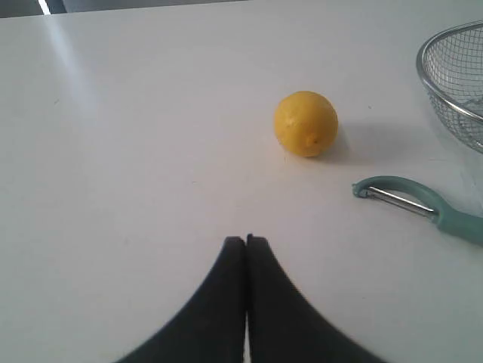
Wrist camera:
Locate the teal-handled peeler with one point. Format: JSON
Answer: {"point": [423, 206]}
